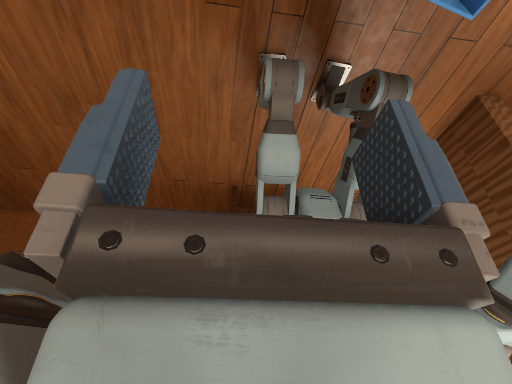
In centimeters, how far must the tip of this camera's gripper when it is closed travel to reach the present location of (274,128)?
78.6

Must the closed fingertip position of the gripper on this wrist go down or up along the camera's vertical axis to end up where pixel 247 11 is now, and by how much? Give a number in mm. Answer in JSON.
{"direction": "up", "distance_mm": 693}

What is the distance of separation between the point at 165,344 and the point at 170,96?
158.8 cm

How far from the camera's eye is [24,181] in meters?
2.095

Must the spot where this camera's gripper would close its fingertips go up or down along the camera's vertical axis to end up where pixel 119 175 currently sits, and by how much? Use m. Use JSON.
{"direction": "down", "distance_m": 0.027}

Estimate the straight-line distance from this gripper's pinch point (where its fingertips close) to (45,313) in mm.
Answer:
206

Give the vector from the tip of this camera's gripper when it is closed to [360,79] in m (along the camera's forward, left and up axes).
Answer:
(0.869, -0.357, 0.358)

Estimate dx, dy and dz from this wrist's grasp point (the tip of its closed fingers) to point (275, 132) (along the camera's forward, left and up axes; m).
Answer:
(0.765, -0.056, 0.153)

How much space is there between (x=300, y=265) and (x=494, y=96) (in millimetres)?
1955

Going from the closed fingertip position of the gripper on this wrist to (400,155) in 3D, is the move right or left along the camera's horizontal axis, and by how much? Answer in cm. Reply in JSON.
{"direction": "right", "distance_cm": 4.9}

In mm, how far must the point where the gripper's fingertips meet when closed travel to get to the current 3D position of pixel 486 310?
729

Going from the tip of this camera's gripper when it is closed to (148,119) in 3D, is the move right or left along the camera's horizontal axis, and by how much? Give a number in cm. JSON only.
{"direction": "left", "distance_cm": 4.6}

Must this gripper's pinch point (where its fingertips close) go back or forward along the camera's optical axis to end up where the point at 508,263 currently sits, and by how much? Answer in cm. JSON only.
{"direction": "forward", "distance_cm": 41.8}

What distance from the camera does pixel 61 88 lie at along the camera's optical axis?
1448mm

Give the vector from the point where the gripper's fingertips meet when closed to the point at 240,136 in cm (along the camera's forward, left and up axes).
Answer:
(160.0, 9.7, 30.2)

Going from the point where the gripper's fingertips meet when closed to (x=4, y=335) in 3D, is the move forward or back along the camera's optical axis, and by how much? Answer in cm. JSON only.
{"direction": "forward", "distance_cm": 2.7}

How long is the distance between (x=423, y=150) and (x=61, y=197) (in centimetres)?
11.2

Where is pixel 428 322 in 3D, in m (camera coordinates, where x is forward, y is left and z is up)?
(0.060, -0.036, -0.027)

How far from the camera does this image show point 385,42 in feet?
4.135

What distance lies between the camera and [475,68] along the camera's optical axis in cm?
136.4
